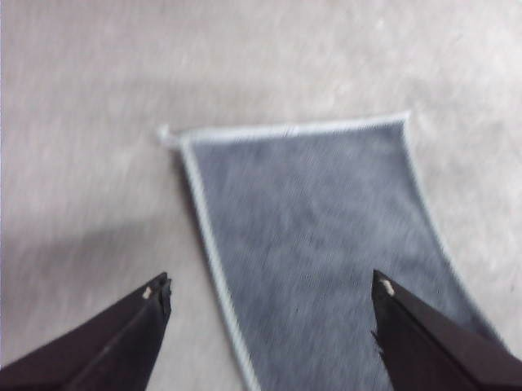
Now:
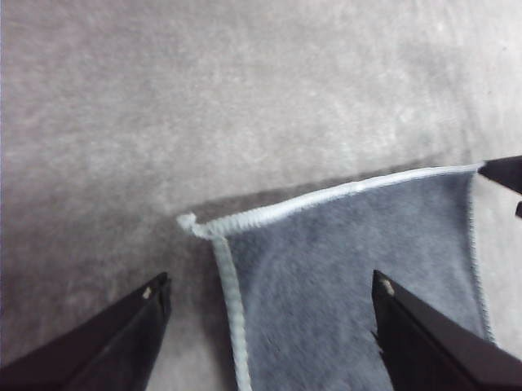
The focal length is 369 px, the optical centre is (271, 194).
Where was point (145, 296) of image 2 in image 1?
on the gripper
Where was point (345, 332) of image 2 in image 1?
[289, 220]
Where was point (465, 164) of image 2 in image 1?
[408, 123]
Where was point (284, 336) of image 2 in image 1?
[238, 212]
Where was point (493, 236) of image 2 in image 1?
[446, 179]
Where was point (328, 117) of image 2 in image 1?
[269, 85]
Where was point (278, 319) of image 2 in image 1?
[233, 202]
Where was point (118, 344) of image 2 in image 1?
on the gripper
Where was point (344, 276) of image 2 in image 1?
[287, 186]
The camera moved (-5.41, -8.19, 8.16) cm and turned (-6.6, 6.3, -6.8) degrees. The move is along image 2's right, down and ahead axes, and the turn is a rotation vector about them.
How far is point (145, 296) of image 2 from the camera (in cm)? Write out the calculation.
Match in image 1: it moves with the camera, so can't triangulate
Depth by eye ≈ 10.3 cm
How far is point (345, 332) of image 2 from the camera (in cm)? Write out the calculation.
Match in image 1: (289, 220)
Lens distortion: small
With the camera's turn undone = (289, 220) rotated by (6.6, -6.3, 6.8) degrees = (248, 177)
Parallax in y = 177 - 332 = -155 px
Pixels from centre = 177 - 194 = -17 px
Depth = (focal length × move down - pixels from centre × move ahead) / parallax = (369 × (-8.19) - (-17) × 8.16) / (-155) = (-3022.11 - (-138.72)) / (-155) = -2883.39 / (-155) = 18.6 cm
